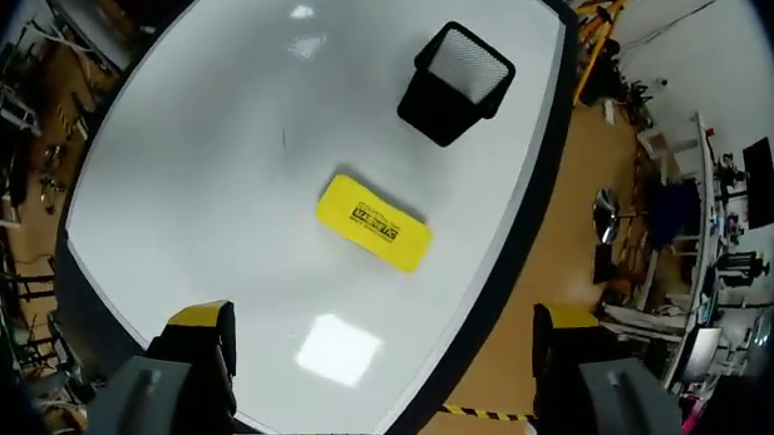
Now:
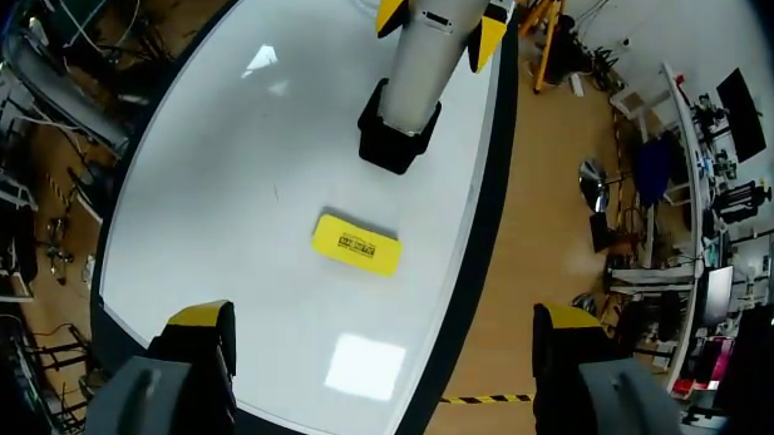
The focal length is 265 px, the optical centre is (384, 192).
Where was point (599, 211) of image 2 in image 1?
[605, 242]
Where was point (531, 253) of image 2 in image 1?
[533, 270]
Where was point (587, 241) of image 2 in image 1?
[589, 270]
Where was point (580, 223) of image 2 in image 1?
[585, 251]
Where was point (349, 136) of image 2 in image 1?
[389, 88]
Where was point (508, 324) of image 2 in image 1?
[495, 337]
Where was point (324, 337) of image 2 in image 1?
[309, 330]
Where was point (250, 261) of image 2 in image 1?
[234, 217]
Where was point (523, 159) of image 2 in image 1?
hidden
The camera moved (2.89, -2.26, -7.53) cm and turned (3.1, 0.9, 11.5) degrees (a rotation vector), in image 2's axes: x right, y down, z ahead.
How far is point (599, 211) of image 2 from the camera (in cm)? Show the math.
Same point in image 1: (605, 242)
Lens distortion: too large to triangulate
Estimated depth ≈ 132.1 cm
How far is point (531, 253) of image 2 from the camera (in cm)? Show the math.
Same point in image 1: (533, 270)
Lens distortion: too large to triangulate
Estimated depth ≈ 121.0 cm
